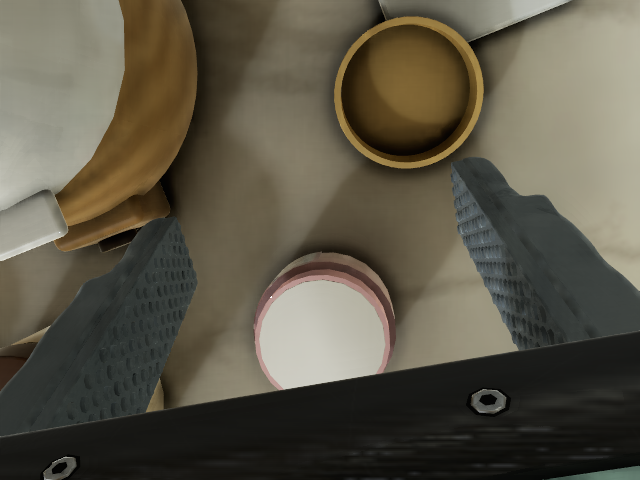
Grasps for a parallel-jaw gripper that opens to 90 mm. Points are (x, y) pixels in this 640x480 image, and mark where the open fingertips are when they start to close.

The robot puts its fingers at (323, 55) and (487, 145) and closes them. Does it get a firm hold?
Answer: Yes

